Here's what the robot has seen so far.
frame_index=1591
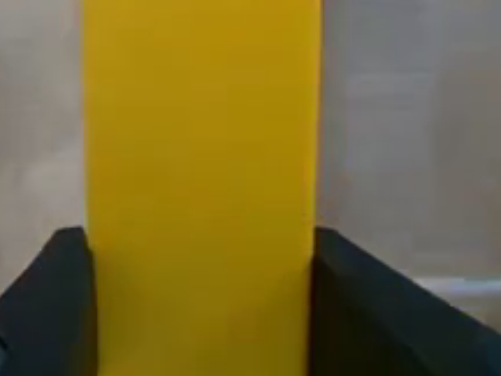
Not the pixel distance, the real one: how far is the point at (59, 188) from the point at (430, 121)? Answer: About 0.116 metres.
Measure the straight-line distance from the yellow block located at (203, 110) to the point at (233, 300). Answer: About 0.025 metres.
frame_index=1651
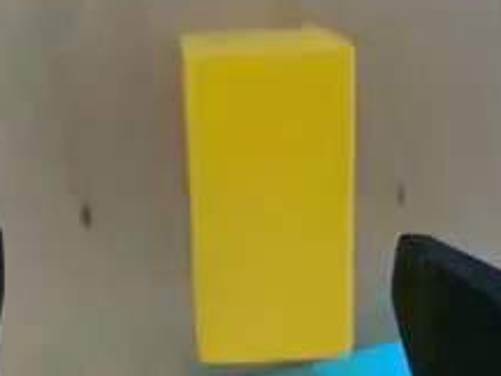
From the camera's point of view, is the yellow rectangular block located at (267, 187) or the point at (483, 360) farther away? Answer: The yellow rectangular block located at (267, 187).
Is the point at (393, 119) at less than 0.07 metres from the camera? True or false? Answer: False.
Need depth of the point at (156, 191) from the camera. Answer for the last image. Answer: About 0.174 metres.
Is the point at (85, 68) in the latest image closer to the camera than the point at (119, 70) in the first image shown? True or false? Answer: False.
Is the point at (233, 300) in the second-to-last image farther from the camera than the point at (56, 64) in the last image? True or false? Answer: False.
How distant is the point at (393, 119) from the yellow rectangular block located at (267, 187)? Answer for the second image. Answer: About 0.049 metres.
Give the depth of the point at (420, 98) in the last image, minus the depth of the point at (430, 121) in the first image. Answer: -0.059 metres.
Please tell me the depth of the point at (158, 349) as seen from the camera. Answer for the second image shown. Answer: About 0.186 metres.
